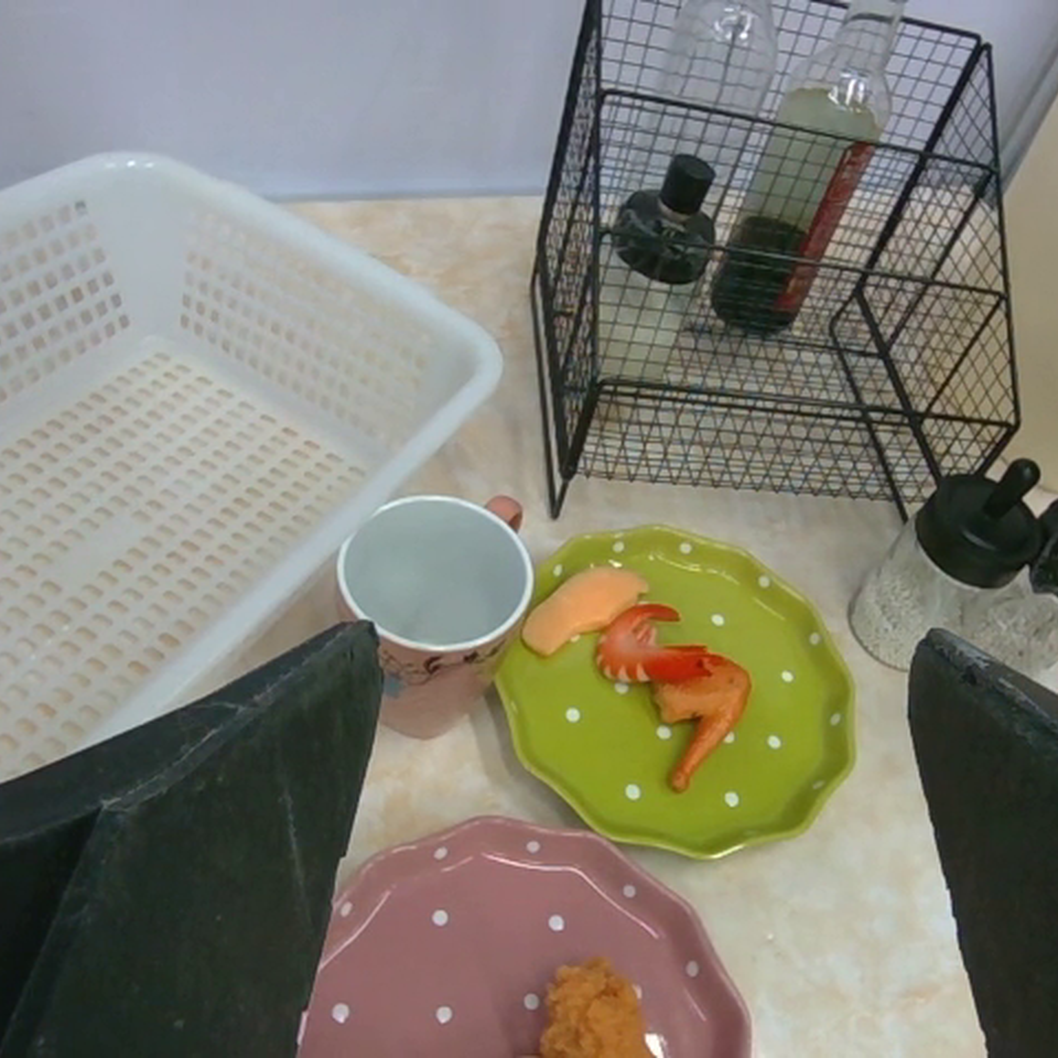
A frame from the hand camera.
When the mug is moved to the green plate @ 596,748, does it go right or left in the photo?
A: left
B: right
B: right

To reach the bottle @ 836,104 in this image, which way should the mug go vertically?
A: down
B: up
B: up

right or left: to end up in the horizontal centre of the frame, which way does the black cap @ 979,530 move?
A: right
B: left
B: left

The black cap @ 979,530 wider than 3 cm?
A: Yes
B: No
A: Yes

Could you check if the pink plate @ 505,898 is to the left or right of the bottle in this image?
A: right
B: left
B: left

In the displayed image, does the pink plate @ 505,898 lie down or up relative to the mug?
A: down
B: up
A: down

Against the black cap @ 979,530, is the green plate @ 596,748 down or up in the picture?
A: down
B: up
A: down

